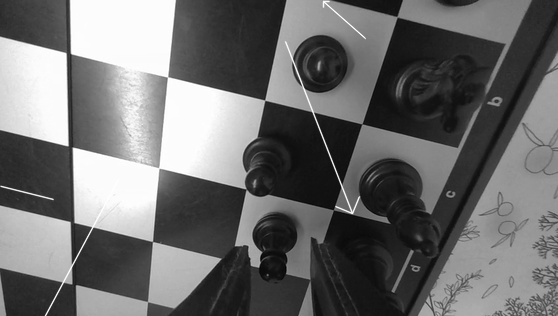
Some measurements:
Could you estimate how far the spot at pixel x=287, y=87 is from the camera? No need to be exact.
87mm
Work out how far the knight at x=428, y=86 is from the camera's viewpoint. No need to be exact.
70mm
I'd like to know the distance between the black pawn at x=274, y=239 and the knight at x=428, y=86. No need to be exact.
65mm
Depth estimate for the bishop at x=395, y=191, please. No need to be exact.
80mm
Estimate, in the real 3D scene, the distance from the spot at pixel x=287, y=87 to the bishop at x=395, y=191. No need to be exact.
44mm
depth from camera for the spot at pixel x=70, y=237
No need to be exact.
111mm
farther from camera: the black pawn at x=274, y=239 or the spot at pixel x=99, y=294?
the spot at pixel x=99, y=294
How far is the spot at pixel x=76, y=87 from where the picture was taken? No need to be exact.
92mm
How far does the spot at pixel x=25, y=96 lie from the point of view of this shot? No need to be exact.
94mm
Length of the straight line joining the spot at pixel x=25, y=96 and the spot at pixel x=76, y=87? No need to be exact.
19mm
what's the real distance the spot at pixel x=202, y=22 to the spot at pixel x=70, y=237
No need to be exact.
98mm
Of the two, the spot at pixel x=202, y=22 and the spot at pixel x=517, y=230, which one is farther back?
the spot at pixel x=517, y=230
